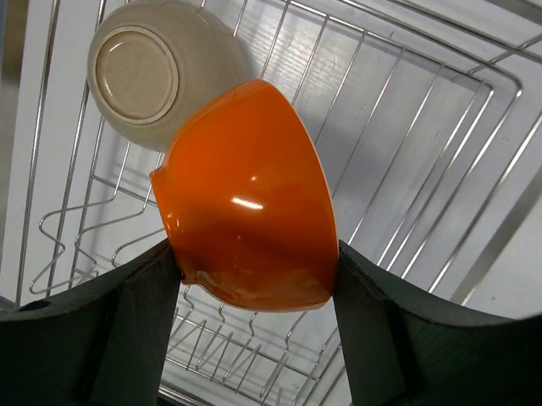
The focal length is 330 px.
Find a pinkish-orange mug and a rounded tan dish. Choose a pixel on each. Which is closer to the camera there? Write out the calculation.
Pinkish-orange mug: pixel (241, 192), depth ≈ 11.4 cm
Rounded tan dish: pixel (164, 57), depth ≈ 19.9 cm
Comparison: 11.4 < 19.9
Closer to the camera: pinkish-orange mug
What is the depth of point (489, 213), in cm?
28.3
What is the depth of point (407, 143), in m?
0.277
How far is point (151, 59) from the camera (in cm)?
20.0
